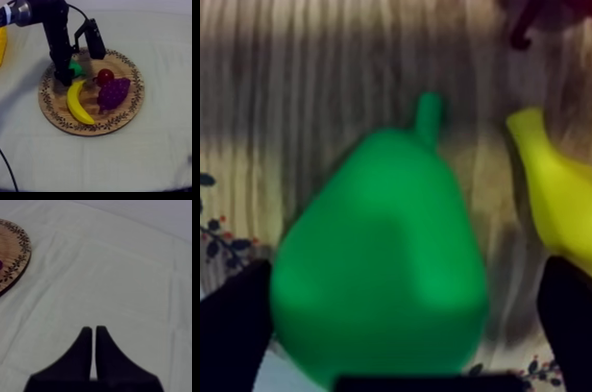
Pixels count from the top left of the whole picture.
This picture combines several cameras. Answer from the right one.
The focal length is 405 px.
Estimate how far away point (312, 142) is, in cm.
13.7
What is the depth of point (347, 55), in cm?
12.7
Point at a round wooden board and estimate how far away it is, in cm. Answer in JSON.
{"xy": [262, 114], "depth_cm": 13.0}
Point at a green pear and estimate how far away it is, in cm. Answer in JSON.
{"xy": [382, 272], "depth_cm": 9.6}
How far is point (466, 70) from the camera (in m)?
0.132
